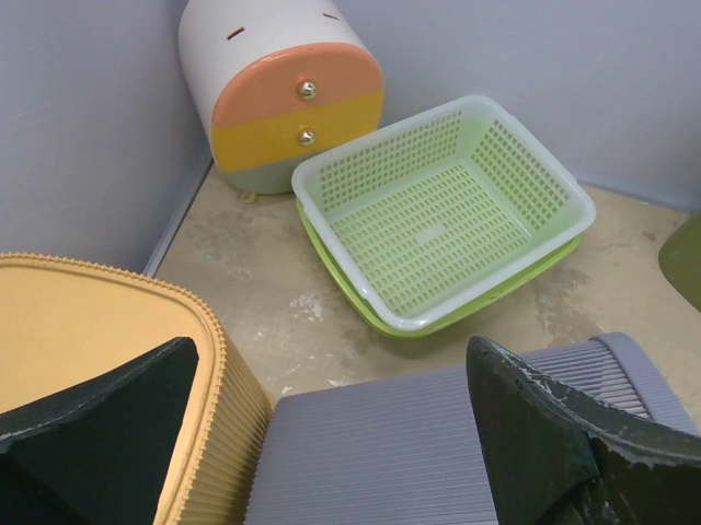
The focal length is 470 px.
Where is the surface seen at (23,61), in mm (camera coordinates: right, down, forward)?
(-275, -169, 399)

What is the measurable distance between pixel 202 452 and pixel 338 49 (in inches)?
17.03

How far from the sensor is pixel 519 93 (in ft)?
2.327

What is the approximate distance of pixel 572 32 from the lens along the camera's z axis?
0.618m

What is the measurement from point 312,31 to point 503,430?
507mm

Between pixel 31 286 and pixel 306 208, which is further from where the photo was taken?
pixel 306 208

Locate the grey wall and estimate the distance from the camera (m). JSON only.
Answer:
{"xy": [587, 88], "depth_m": 0.676}

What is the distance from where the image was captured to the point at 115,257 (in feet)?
1.981

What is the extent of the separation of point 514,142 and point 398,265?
0.829 ft

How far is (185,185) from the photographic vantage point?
71.5 centimetres

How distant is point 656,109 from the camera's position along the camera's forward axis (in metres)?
0.675

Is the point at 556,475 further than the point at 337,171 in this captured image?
No

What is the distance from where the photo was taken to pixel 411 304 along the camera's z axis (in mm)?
642

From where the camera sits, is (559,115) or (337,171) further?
(559,115)

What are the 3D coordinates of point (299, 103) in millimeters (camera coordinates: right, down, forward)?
(-60, -187, 555)

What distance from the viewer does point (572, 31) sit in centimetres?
61.8

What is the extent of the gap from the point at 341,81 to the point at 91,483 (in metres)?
0.533

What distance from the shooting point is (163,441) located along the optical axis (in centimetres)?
12.0
